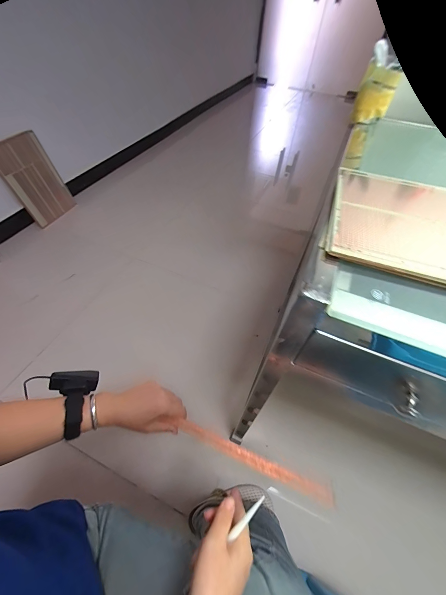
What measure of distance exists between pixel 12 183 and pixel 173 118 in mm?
1399

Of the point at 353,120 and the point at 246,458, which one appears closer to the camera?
the point at 246,458

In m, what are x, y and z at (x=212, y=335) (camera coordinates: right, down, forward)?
(-0.061, 0.218, 1.420)

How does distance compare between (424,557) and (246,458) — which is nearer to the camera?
(246,458)

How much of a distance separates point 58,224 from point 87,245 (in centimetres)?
21.5

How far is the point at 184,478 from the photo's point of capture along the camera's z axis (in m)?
0.772

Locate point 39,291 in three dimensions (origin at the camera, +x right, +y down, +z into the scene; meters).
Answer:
(-0.863, -0.022, 1.163)

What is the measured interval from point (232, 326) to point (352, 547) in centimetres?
95.4

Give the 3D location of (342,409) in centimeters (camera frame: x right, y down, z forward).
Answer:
(42.7, 40.2, 89.8)

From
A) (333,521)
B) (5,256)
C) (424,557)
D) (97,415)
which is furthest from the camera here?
(5,256)

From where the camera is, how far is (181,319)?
138.6 cm

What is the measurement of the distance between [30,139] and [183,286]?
1.011m

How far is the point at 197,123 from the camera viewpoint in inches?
92.75

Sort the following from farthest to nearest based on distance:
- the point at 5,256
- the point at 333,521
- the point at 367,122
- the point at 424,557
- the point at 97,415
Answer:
the point at 5,256
the point at 333,521
the point at 424,557
the point at 367,122
the point at 97,415

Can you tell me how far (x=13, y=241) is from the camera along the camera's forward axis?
1.290 meters

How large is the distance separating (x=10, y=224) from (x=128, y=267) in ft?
2.215

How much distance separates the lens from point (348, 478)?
0.817 m

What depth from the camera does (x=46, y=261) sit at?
4.204ft

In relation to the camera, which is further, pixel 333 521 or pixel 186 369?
pixel 186 369

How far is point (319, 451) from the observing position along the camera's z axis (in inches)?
34.69

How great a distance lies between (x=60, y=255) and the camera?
1331mm

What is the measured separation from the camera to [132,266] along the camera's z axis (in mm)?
1293

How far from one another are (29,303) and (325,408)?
1.355 metres
